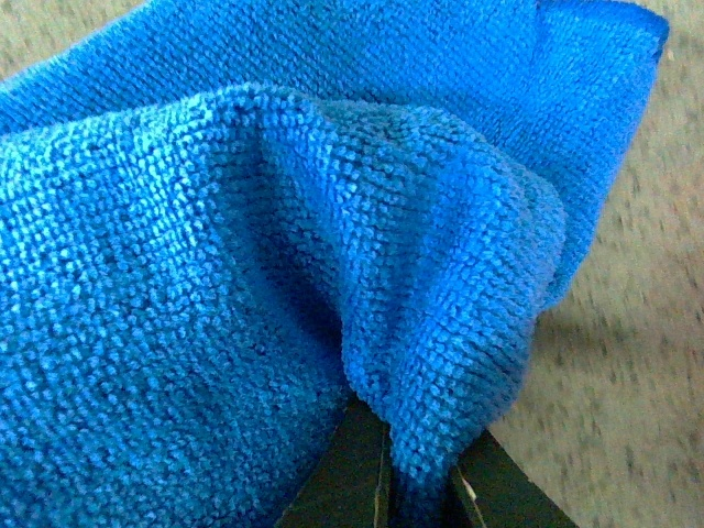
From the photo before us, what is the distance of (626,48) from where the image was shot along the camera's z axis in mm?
125

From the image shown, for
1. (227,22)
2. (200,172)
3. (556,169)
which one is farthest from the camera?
(556,169)

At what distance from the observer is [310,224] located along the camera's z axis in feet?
0.233

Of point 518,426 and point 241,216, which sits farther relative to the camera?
point 518,426

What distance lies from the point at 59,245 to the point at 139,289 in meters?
0.013

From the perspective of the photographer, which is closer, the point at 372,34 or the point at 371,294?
the point at 371,294

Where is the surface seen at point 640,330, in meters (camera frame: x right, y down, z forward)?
(0.082, 0.017, 0.123)

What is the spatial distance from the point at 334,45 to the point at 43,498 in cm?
10.3

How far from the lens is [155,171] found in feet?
0.212

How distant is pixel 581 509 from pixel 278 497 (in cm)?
8.9

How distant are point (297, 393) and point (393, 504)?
0.024 m

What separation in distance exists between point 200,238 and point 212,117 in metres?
0.018

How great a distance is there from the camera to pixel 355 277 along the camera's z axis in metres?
0.072

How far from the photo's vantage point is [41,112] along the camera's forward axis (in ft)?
0.269

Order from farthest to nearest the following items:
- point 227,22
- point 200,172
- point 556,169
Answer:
point 556,169 > point 227,22 > point 200,172

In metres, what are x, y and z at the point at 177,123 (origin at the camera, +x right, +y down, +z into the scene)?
(-0.025, -0.021, 0.064)

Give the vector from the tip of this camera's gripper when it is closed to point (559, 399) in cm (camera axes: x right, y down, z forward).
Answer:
(5.0, 1.4, 2.2)

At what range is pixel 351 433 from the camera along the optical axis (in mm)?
68

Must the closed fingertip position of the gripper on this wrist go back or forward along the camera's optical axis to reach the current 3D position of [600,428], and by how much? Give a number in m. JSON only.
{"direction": "forward", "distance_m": 0.019}

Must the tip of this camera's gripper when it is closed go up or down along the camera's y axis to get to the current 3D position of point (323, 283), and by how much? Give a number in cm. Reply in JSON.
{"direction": "up", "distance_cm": 2.0}

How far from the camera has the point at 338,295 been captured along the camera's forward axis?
0.077m

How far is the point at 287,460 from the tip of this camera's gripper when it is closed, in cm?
3.3

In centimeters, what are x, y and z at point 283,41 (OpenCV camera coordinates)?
(-1.6, -5.2, 9.9)

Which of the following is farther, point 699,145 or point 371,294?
point 699,145

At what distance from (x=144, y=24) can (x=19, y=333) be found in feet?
0.228

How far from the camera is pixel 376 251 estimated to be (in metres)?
0.070

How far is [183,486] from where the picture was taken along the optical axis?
66mm
